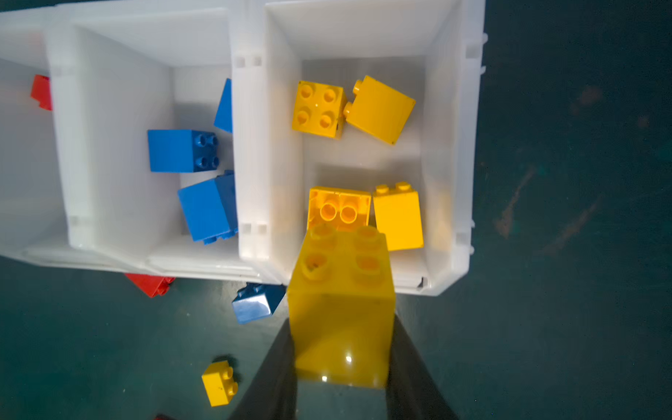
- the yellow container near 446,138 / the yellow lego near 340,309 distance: 0.111 m.
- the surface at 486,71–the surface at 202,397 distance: 0.393 m.
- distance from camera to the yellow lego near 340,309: 0.075 m.
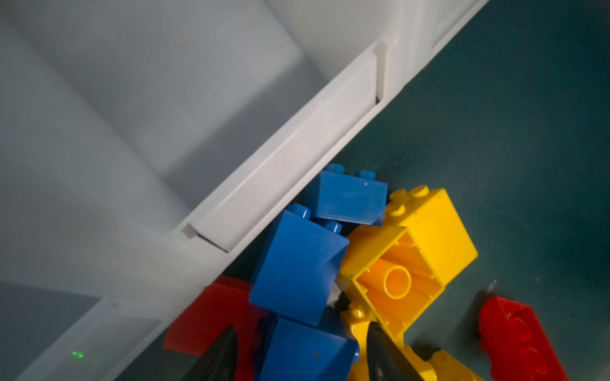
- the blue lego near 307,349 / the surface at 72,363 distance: 0.078 m.
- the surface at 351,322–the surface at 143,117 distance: 0.138 m.
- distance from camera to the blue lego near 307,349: 0.091 m.
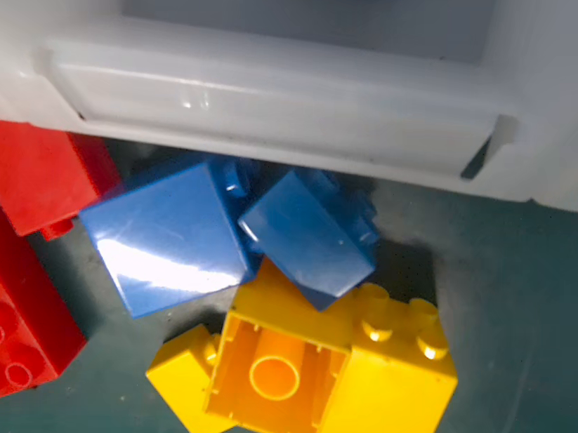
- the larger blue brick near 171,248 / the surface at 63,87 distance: 0.044 m.
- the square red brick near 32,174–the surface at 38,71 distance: 0.050 m.
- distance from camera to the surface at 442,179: 0.109 m.
